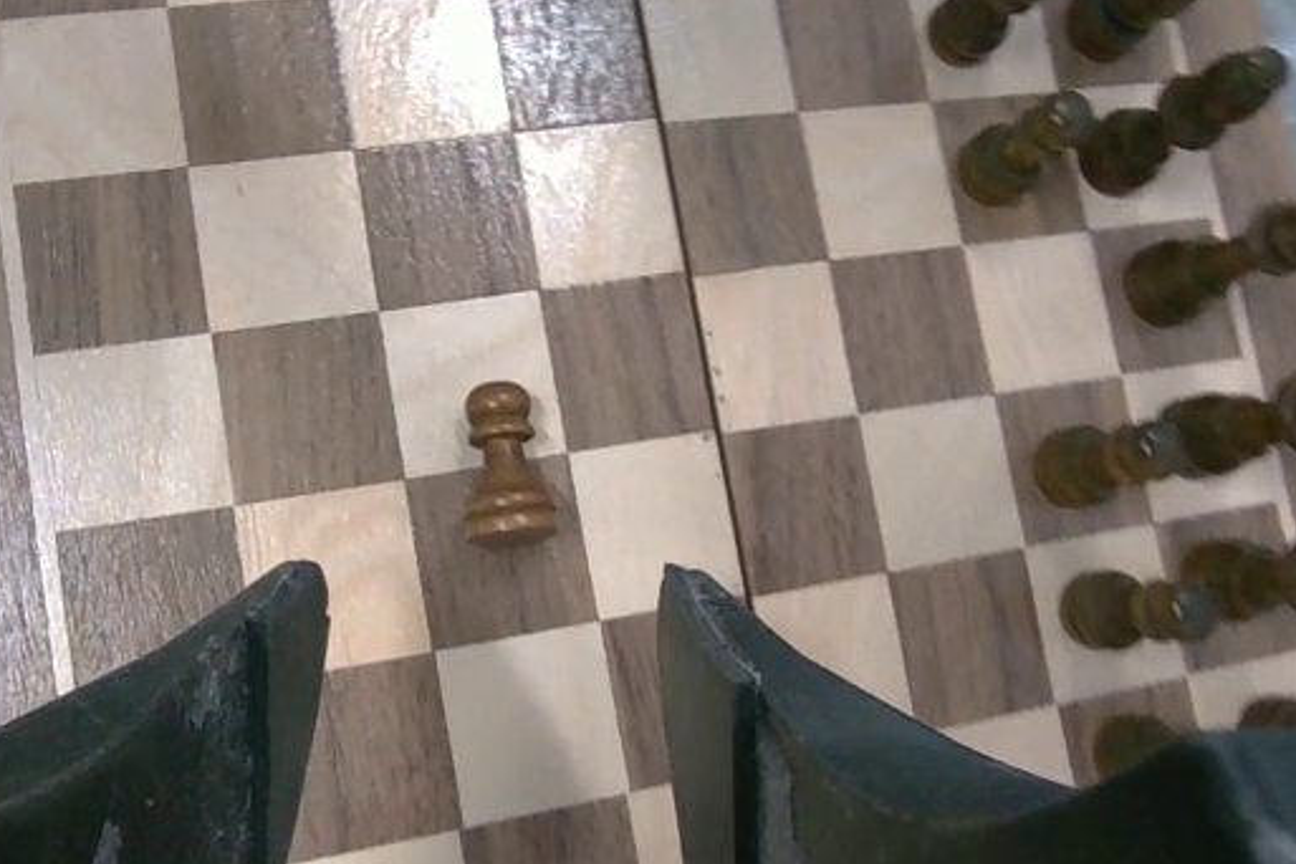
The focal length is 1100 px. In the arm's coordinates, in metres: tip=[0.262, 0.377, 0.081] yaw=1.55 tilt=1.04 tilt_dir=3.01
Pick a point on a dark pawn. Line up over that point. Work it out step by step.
Dark pawn: at (971, 18)
Going straight down, the gripper lands at: (456, 601)
Error right in the image ≈ 0.100 m
Error up in the image ≈ 0.113 m
Image right, in the arm's axes = (cos(yaw), sin(yaw)) = (cos(1.55), sin(1.55)) = (0.021, 1.000)
Image up, in the arm's axes = (-sin(yaw), cos(yaw)) = (-1.000, 0.021)
Move = error right × image right + error up × image up = 0.100 × (0.021, 1.000) + 0.113 × (-1.000, 0.021) = (-0.111, 0.102) m
Goal = tip + move = (0.262, 0.377) + (-0.111, 0.102) = (0.151, 0.479) m
Distance to move = √((-0.111)² + 0.102²) = 0.151 m
Already lined up (within 0.02 m)? 0.151 ≥ 0.02, so no
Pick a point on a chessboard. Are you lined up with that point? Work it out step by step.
Chessboard: at (344, 132)
Going straight down, the gripper lands at: (456, 601)
Error right in the image ≈ -0.022 m
Error up in the image ≈ 0.085 m
Image right, in the arm's axes = (cos(yaw), sin(yaw)) = (cos(1.55), sin(1.55)) = (0.021, 1.000)
Image up, in the arm's axes = (-sin(yaw), cos(yaw)) = (-1.000, 0.021)
Move = error right × image right + error up × image up = -0.022 × (0.021, 1.000) + 0.085 × (-1.000, 0.021) = (-0.085, -0.020) m
Goal = tip + move = (0.262, 0.377) + (-0.085, -0.020) = (0.177, 0.357) m
Distance to move = √((-0.085)² + (-0.020)²) = 0.087 m
Lined up (within 0.02 m)? 0.087 ≥ 0.02, so no
